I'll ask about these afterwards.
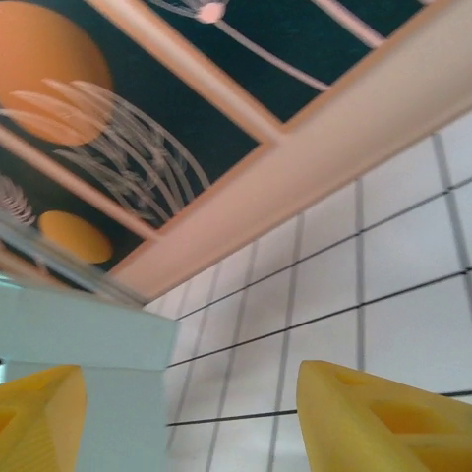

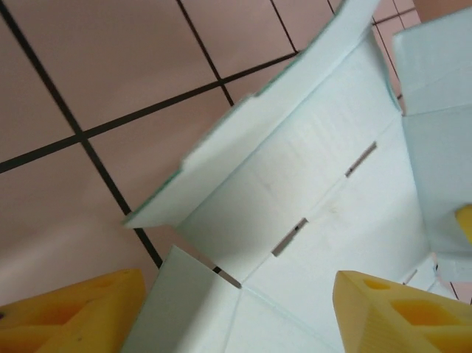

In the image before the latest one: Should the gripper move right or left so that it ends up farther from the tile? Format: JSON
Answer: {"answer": "left"}
